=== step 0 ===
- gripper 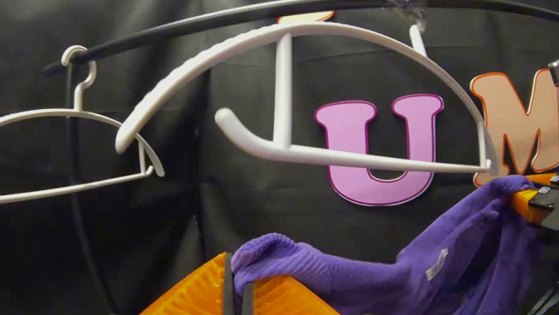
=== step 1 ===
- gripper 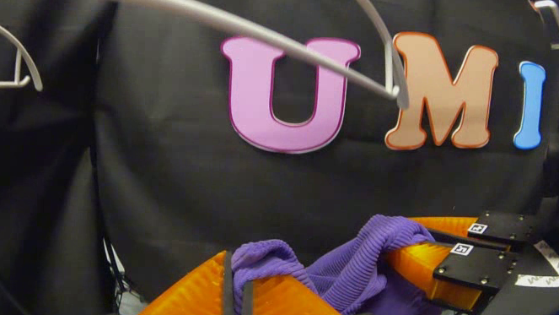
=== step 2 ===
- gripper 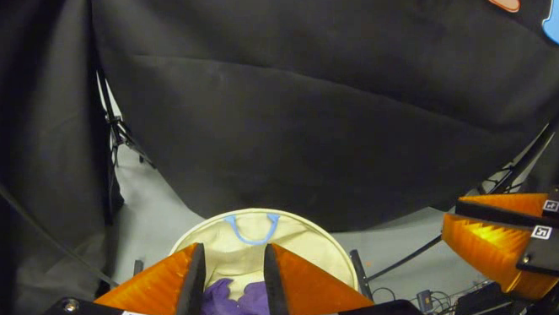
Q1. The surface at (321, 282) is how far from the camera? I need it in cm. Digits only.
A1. 11.1

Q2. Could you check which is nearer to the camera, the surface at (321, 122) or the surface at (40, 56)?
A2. surface at (40, 56)

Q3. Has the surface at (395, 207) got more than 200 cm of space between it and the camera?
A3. no

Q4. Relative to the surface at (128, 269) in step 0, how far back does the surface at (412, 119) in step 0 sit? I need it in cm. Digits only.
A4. 8.7

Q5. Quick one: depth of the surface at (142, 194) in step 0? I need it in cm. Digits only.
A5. 55.1

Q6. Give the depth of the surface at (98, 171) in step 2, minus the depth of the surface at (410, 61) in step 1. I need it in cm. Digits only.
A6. 14.8

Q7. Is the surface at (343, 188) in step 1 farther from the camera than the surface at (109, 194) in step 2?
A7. no

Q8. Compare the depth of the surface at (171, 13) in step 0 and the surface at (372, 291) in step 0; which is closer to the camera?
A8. surface at (372, 291) in step 0

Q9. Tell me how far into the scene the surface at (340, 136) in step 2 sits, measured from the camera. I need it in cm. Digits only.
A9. 66.4

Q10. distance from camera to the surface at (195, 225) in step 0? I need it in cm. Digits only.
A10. 73.1

